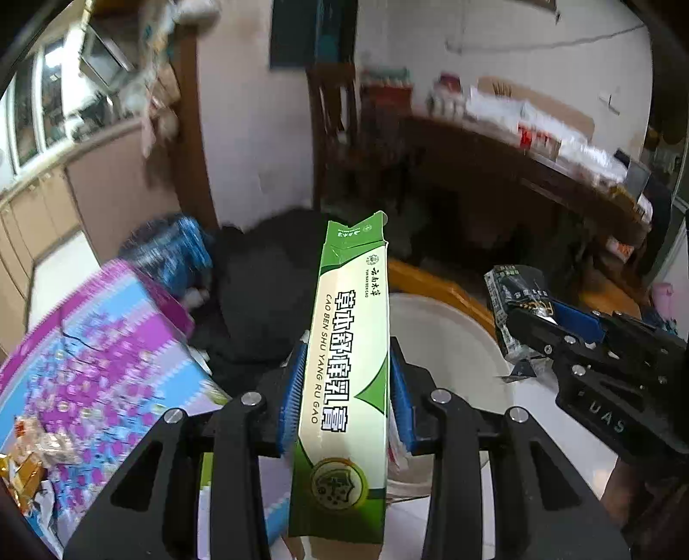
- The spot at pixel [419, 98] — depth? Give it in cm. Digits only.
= 138.6
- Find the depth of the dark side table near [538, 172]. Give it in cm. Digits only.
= 41.2
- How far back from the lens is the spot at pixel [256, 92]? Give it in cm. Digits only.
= 87.9
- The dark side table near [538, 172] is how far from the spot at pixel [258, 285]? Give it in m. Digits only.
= 0.868
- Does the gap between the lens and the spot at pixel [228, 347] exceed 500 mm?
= Yes
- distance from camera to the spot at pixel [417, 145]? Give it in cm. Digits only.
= 55.4
